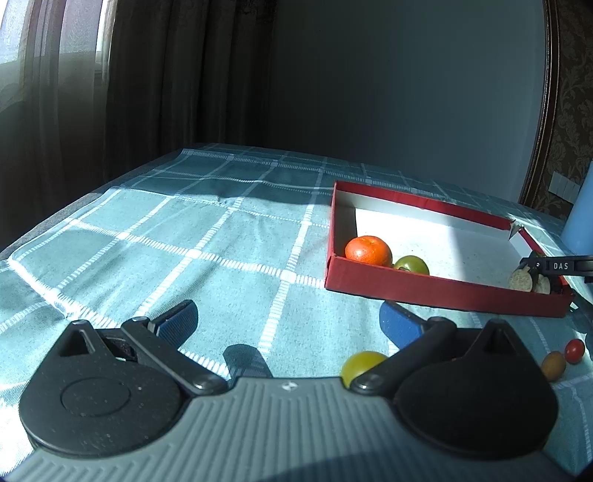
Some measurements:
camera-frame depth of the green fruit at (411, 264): 9 inches
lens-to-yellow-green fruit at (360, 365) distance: 5 inches
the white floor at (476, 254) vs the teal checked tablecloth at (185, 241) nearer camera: the teal checked tablecloth
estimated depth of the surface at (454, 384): 2 inches
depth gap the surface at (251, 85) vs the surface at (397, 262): 35 inches
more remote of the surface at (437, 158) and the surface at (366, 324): the surface at (437, 158)
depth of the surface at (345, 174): 20 inches
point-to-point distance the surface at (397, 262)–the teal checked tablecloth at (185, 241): 8 inches
